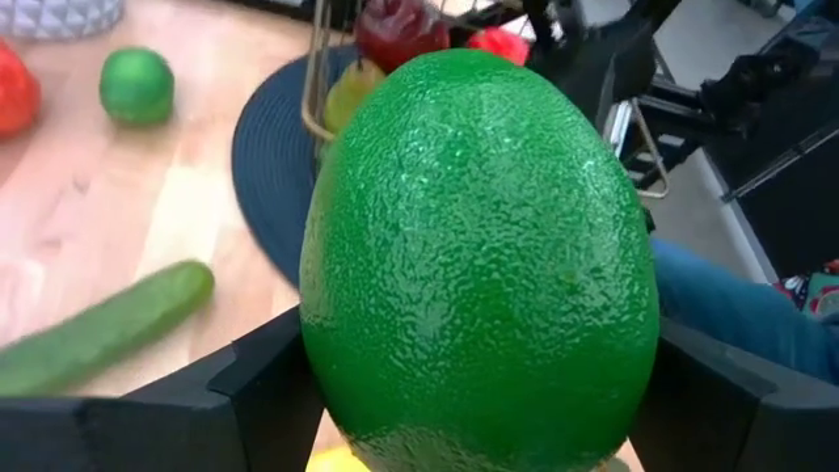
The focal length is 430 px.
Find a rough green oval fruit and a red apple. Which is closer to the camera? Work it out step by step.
Rough green oval fruit: at (479, 308), depth ~ 6.3 cm
Red apple: at (400, 25), depth ~ 33.9 cm
Comparison: 6.3 < 33.9
Closer: rough green oval fruit
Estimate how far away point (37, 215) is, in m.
0.291
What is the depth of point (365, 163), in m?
0.071
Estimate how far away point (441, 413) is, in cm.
6.5
